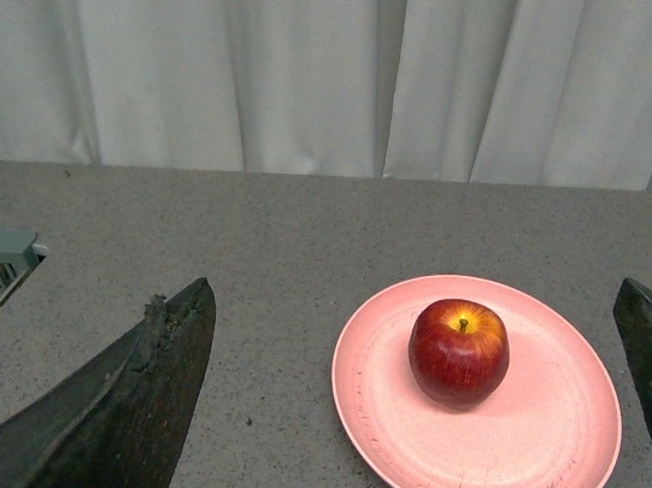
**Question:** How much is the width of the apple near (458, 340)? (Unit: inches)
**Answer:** 3.0 in

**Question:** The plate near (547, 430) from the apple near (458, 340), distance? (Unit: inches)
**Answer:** 4.3 in

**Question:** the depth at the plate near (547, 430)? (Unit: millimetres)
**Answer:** 375 mm

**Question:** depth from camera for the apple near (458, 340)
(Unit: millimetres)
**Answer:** 355 mm

